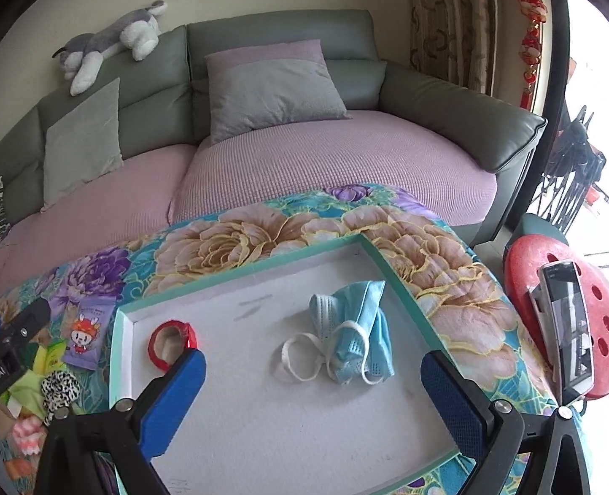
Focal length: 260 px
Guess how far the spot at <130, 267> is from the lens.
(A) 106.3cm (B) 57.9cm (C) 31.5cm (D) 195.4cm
C

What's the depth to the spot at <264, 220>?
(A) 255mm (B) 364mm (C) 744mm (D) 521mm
B

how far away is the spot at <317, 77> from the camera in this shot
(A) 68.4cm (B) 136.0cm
A

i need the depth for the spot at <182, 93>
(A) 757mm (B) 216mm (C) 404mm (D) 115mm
A

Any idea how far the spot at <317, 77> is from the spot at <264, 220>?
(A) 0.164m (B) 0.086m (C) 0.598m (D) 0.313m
C

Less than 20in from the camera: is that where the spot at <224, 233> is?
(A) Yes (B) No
A

